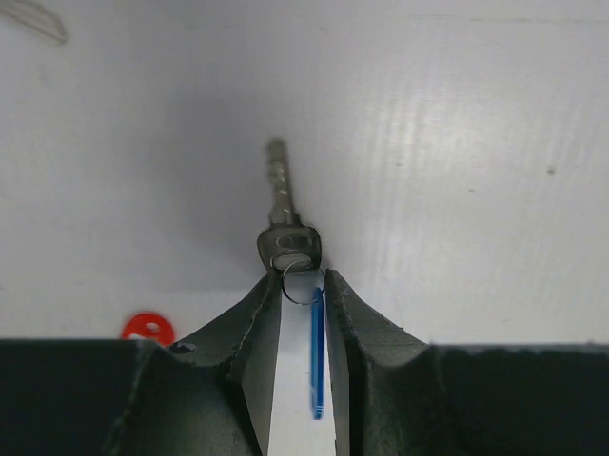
Considering the red tag at (147, 325) and the blue tag at (318, 313), the object closer to the gripper's fingertips is the blue tag.
Measured along the camera's axes, the move that sends the silver key at (290, 244) to where the blue tag at (318, 313) is comes to 0 inches right, 1 inch down and 1 inch forward.
